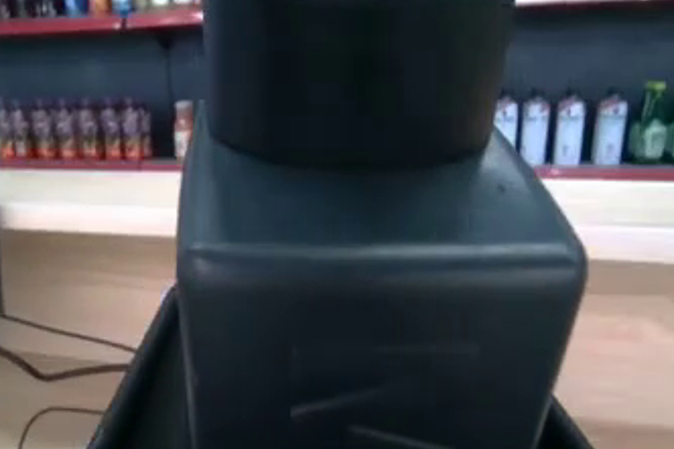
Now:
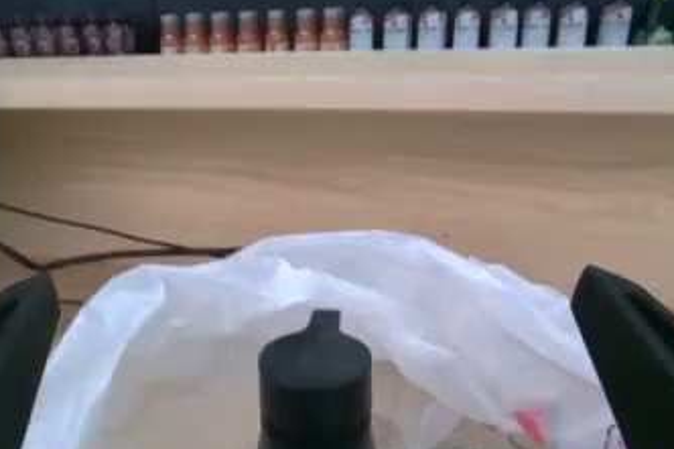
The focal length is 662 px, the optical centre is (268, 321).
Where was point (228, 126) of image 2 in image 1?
hidden
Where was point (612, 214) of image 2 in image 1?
[601, 335]
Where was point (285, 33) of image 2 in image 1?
hidden
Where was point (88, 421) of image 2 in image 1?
out of view
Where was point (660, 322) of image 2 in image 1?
on the gripper
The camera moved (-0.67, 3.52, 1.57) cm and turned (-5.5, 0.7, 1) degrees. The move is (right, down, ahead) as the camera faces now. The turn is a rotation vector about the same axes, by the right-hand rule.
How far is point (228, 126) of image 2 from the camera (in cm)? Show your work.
In image 1: hidden, so can't triangulate
Estimated depth ≈ 49.9 cm
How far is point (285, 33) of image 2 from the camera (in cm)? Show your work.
In image 1: hidden, so can't triangulate
Estimated depth ≈ 174.3 cm
